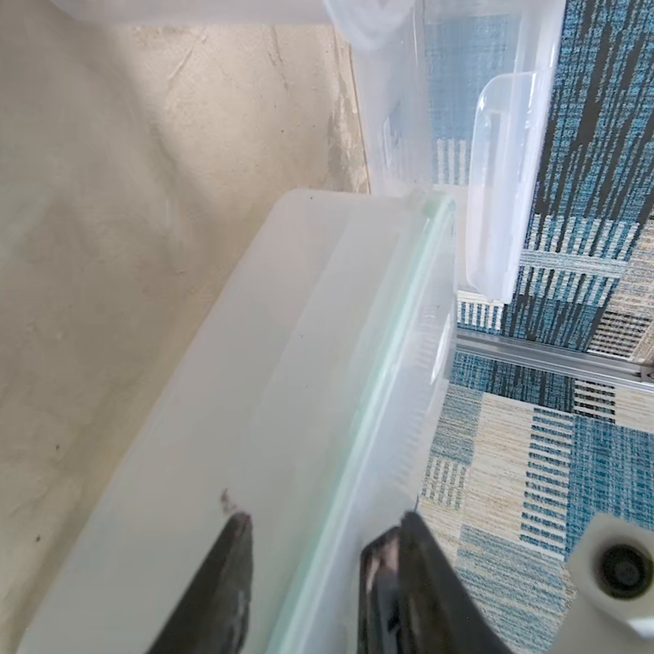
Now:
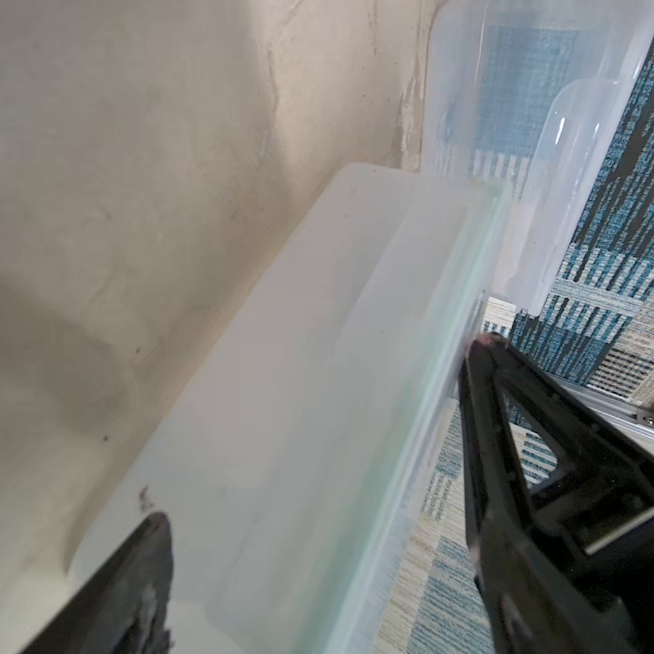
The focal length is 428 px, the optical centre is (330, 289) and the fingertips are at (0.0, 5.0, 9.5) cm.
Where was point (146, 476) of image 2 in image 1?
[88, 564]
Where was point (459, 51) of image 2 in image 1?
[390, 56]
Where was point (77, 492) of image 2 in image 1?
[14, 596]
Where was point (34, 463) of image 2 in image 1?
out of view
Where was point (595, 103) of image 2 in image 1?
[518, 95]
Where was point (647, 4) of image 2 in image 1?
out of view
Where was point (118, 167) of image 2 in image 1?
out of view
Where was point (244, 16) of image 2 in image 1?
[113, 102]
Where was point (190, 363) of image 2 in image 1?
[125, 440]
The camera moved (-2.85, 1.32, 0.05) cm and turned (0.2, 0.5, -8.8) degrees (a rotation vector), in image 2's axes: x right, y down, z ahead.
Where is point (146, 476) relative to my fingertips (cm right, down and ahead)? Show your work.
Match in image 1: (88, 564)
Lens distortion: small
With the camera's turn undone = (88, 564) rotated by (-0.2, -0.5, 8.8) degrees = (43, 527)
Disparity in x = 43 − 146 = -103 px
Pixels from centre = 43 − 330 = -287 px
Depth = (focal length × move right − pixels from centre × move ahead) / disparity = (428 × (-2.85) − (-287) × 0.05) / (-103) = (-1219.8 − (-14.35)) / (-103) = -1205.45 / (-103) = 11.7 cm
Right of the camera ≈ -5.0 cm
Down from the camera ≈ 4.8 cm
Offset = (right, down, depth) − fingertips = (-5.0, 4.8, 11.7) − (0.0, 5.0, 9.5) = (-5.0, -0.2, 2.2) cm
Between the fingers? no
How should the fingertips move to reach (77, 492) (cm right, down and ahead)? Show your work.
Match in image 1: (14, 596)
Lens distortion: small
With the camera's turn undone = (14, 596) rotated by (-0.2, -0.5, 8.8) degrees = (-36, 548)
Disparity in x = -36 − 77 = -113 px
Pixels from centre = -36 − 330 = -366 px
Depth = (focal length × move right − pixels from centre × move ahead) / disparity = (428 × (-2.85) − (-366) × 0.05) / (-113) = (-1219.8 − (-18.3)) / (-113) = -1201.5 / (-113) = 10.6 cm
Right of the camera ≈ -6.3 cm
Down from the camera ≈ 4.7 cm
Offset = (right, down, depth) − fingertips = (-6.3, 4.7, 10.6) − (0.0, 5.0, 9.5) = (-6.3, -0.3, 1.1) cm
Between the fingers? no
